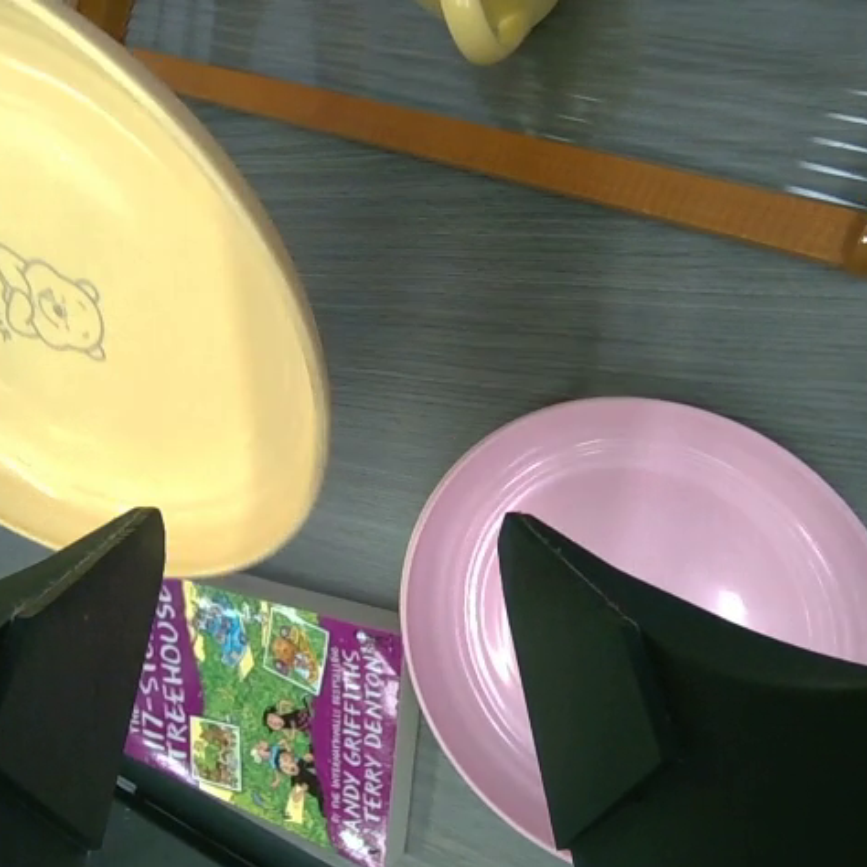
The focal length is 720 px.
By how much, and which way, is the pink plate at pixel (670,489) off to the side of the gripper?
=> 14.0 cm right, approximately.
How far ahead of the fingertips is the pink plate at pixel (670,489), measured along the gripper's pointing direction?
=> Something like 9.3 cm.
